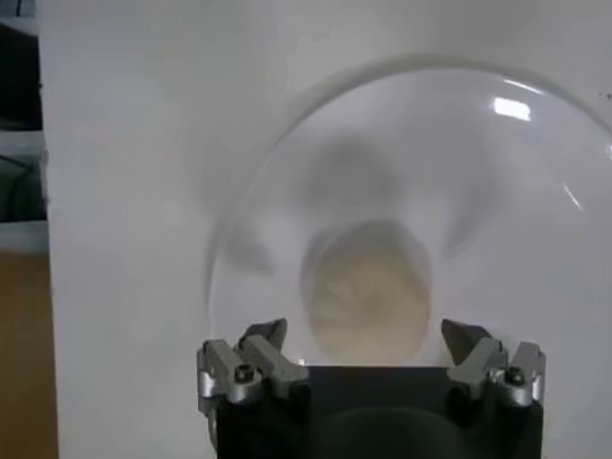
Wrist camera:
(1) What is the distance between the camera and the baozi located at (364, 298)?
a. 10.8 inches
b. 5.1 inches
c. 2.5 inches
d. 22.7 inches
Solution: a
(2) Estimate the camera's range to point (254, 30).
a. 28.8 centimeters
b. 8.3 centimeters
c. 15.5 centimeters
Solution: a
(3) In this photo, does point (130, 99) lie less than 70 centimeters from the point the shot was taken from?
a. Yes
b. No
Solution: a
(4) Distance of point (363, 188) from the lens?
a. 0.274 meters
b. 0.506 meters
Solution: a
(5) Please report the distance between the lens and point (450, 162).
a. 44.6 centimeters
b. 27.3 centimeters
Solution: b
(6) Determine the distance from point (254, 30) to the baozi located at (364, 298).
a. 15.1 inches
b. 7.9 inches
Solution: b
